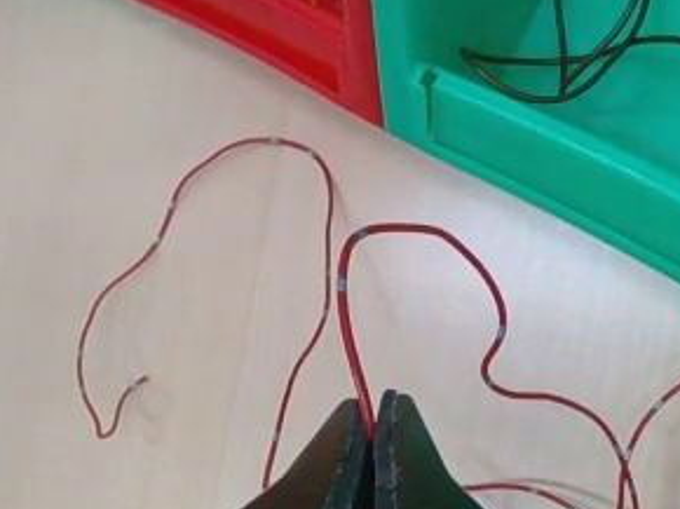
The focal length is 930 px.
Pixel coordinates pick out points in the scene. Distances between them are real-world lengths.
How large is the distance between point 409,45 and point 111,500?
19.9 cm

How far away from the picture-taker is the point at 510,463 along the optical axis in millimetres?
260

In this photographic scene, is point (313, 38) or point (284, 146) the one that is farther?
point (284, 146)

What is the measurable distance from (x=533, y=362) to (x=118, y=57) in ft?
0.65

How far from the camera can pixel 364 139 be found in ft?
0.98

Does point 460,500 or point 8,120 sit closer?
point 460,500

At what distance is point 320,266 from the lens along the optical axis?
0.30 metres

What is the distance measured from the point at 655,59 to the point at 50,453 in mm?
254

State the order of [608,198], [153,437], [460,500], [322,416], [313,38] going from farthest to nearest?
1. [153,437]
2. [322,416]
3. [313,38]
4. [608,198]
5. [460,500]

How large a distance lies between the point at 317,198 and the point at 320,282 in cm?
2.8

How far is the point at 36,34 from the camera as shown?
1.254ft

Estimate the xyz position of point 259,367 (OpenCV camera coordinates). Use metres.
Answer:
(-0.026, 0.037, 0.308)

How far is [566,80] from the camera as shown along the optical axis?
0.847 ft

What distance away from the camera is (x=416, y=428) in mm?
124

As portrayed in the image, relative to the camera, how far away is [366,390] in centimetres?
28.5

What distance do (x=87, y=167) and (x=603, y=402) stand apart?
0.21m

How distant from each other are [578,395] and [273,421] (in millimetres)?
102

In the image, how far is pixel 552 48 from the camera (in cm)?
26.9

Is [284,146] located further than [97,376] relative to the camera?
No

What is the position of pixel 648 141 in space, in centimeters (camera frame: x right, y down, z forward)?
(8.5, -3.1, 25.0)

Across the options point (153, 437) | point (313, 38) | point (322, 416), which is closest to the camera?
point (313, 38)

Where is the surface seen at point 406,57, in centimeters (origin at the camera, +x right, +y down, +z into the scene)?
(1.7, -4.9, 23.4)

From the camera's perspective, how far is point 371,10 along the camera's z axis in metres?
0.23
